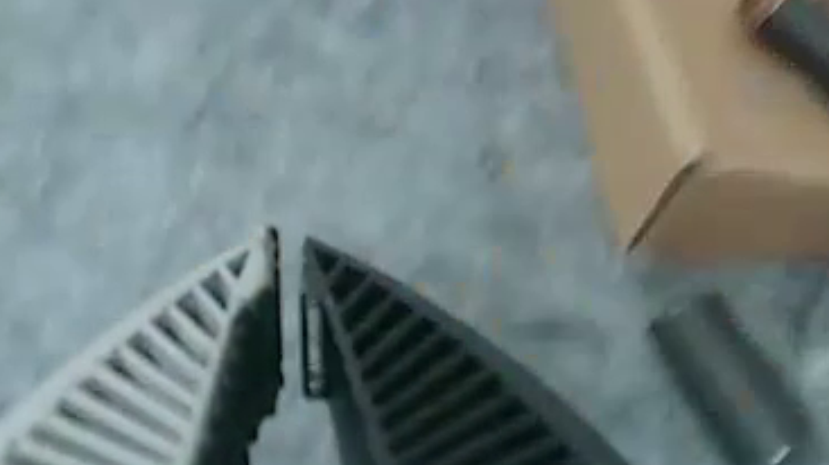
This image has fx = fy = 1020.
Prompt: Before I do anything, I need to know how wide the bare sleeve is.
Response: 0.02 metres

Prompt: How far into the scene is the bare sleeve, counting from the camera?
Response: 0.20 metres

